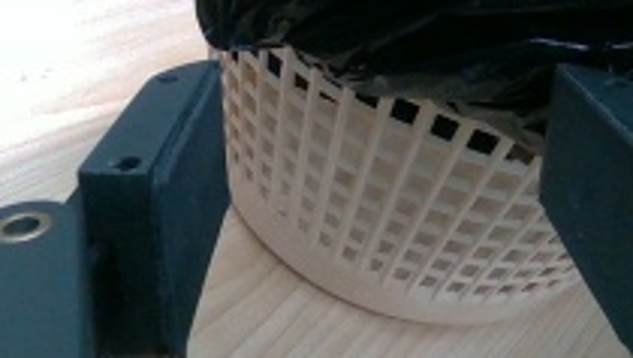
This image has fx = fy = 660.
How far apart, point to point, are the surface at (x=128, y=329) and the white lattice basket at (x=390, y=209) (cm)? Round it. 12 cm
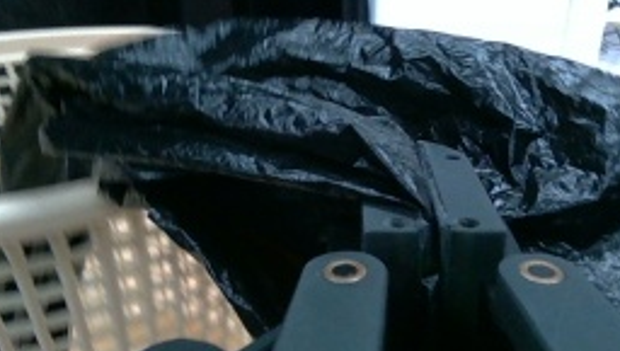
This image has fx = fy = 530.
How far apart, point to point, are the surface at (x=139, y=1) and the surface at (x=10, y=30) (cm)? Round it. 33 cm
